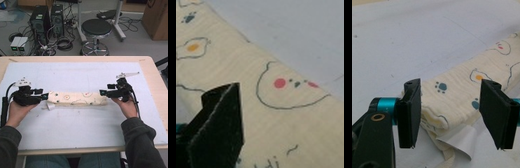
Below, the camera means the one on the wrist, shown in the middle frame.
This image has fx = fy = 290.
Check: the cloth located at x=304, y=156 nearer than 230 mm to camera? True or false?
true

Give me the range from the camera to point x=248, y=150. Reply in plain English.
I'd estimate 164 mm.

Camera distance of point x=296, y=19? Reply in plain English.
It's 257 mm away.

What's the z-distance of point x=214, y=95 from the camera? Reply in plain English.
Depth: 94 mm.

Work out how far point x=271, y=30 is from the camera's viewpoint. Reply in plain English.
I'd estimate 262 mm.

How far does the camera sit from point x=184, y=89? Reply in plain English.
The depth is 218 mm.

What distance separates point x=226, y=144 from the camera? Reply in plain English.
87 mm.

